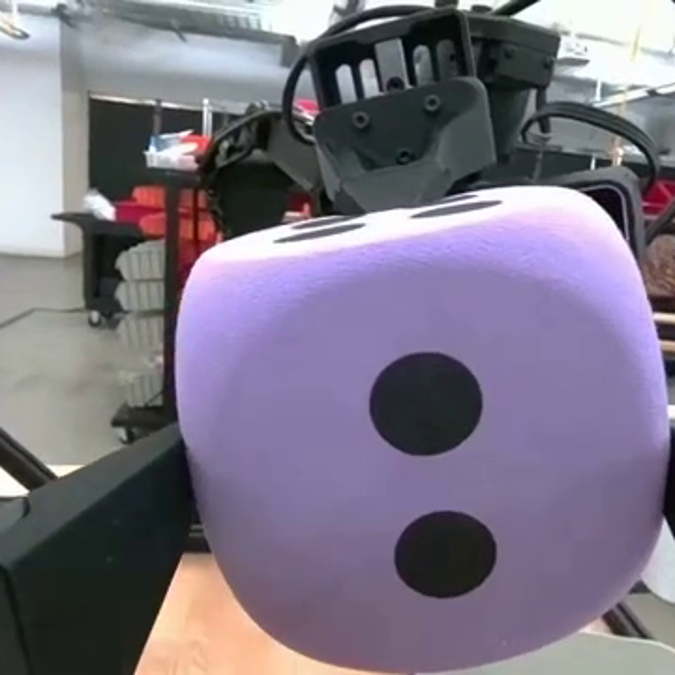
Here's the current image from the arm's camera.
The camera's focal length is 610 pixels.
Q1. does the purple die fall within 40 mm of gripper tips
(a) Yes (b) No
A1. (a) Yes

